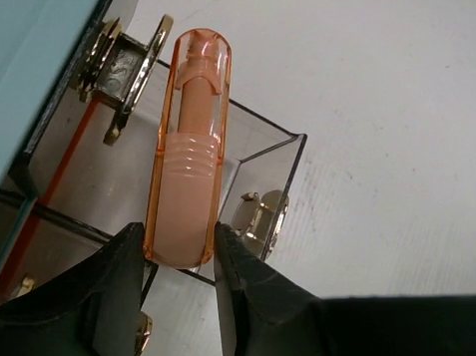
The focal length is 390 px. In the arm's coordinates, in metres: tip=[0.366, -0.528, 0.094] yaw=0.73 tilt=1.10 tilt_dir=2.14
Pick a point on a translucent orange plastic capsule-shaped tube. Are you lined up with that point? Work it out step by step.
Translucent orange plastic capsule-shaped tube: at (191, 148)
Going straight down, the gripper lands at: (177, 231)
Gap right in the picture ≈ -0.001 m
Gap up in the picture ≈ 0.027 m
Picture right, in the arm's axes = (cos(yaw), sin(yaw)) = (cos(0.73), sin(0.73)) = (0.745, 0.667)
Picture up, in the arm's axes = (-sin(yaw), cos(yaw)) = (-0.667, 0.745)
Move = gap right × picture right + gap up × picture up = -0.001 × (0.745, 0.667) + 0.027 × (-0.667, 0.745) = (-0.019, 0.019) m
Target = tip + move = (0.366, -0.528) + (-0.019, 0.019) = (0.347, -0.509) m
Length of the move = √((-0.019)² + 0.019²) = 0.027 m
Lined up (within 0.02 m)? 0.027 ≥ 0.02, so no
